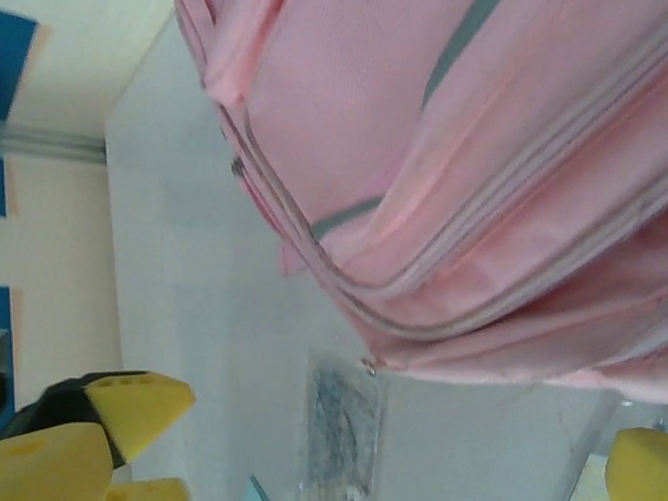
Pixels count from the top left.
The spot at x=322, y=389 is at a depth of 15.0 in.
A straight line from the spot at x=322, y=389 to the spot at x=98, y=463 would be 11.9 in long.
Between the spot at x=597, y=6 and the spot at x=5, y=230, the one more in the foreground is the spot at x=597, y=6.
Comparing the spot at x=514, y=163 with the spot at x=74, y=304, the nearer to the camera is the spot at x=514, y=163.
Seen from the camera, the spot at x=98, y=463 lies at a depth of 3.5 in.
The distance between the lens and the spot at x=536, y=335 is 7.1 in.
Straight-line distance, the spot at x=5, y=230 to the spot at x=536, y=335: 32.2 in.
